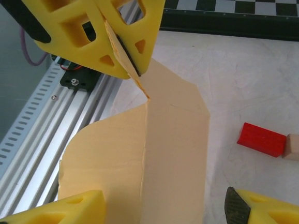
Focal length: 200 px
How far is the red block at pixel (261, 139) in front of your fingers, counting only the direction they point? approximately 19.8 cm
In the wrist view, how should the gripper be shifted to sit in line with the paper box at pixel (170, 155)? 0.3 cm to the right, 0.0 cm up
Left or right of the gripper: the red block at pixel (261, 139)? right
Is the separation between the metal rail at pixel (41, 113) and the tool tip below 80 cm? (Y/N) Y
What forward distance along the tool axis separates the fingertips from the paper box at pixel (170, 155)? approximately 3.6 cm
